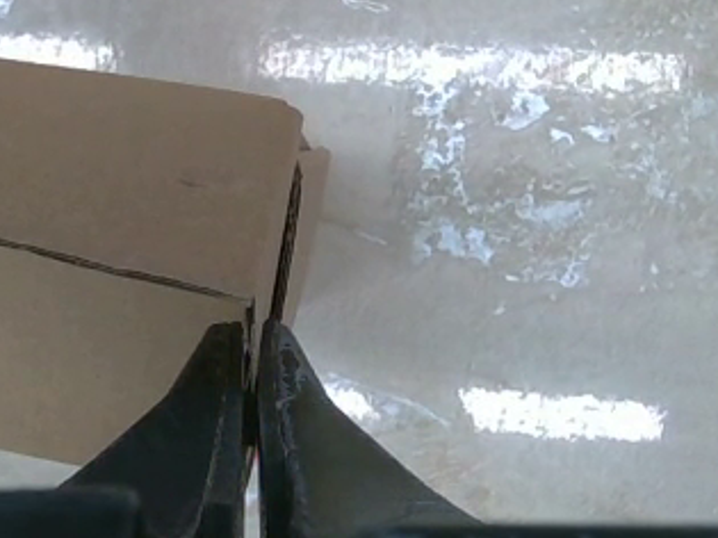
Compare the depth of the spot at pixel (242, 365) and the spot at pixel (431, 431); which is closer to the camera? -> spot at pixel (242, 365)
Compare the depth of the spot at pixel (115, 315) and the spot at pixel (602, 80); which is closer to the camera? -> spot at pixel (115, 315)
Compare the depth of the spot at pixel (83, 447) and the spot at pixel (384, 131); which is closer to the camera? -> spot at pixel (83, 447)
